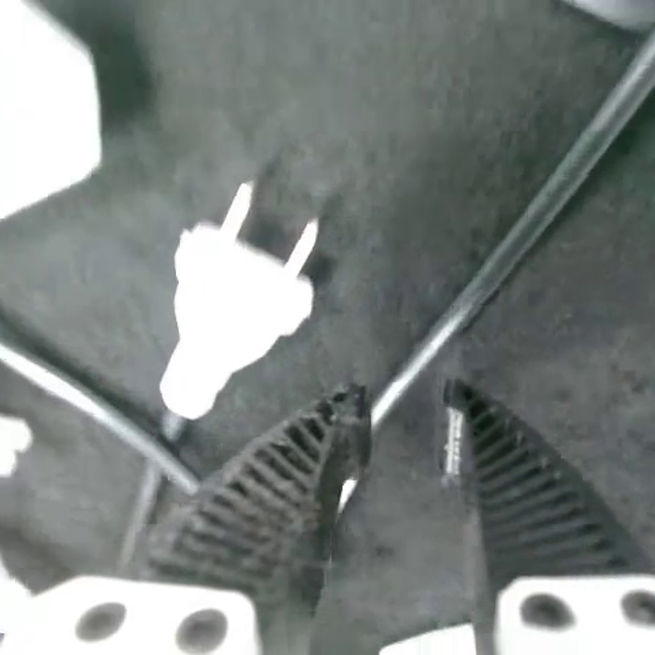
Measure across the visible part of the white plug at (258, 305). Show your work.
Actual span: about 2.9 cm
Edges: (174, 296), (310, 312)
Span in pixels = sqrt((310 - 174)^2 + (312 - 296)^2) = 137 px
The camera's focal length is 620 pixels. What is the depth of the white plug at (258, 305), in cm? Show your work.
Depth = focal length * actual span / span in pixels = 620 * 2.9 / 137 = 13.1 cm
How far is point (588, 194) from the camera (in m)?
0.116
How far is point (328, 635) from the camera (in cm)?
18.2
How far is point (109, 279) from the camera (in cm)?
13.2
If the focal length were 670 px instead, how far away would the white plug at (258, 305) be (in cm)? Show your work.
Depth = focal length * actual span / span in pixels = 670 * 2.9 / 137 = 14.2 cm
